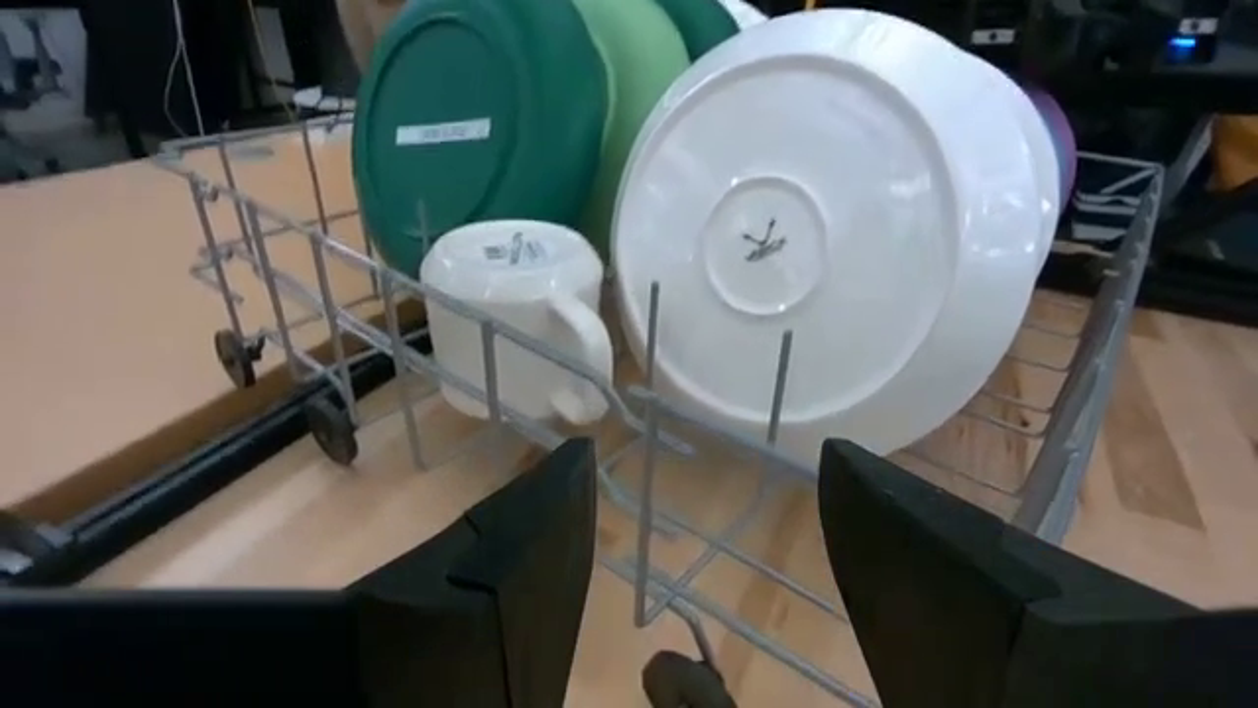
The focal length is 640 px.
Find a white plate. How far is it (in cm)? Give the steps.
Pixel: (832, 134)
Edge pixels: (640, 134), (1018, 323)
Apparent size = √((1018 - 640)² + (323 - 134)²) = 423 px
Real size ≈ 20.1 cm
Distance = focal length · real size / apparent size = 640 · 20.1 / 423 = 30.4 cm
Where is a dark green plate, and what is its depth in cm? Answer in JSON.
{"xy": [482, 91], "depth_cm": 41.5}
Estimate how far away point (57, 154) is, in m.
2.899
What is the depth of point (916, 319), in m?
0.265
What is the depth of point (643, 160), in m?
0.335
